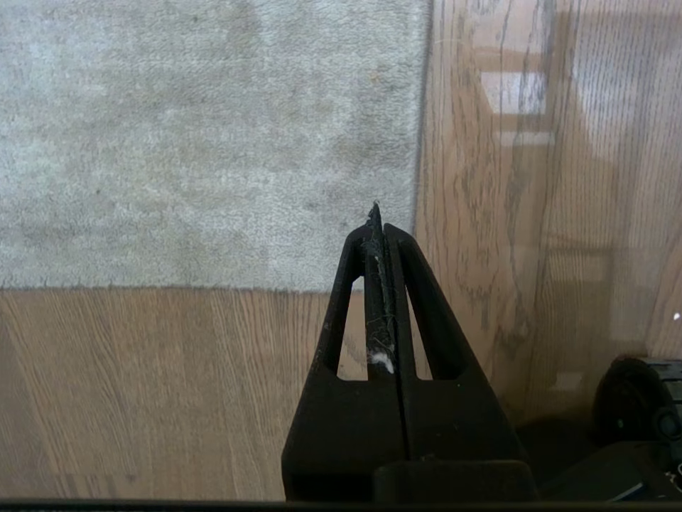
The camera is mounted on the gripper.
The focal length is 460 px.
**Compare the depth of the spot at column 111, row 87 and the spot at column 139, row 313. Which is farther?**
spot at column 139, row 313

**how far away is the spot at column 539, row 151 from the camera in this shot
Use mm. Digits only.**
472

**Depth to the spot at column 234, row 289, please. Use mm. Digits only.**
510

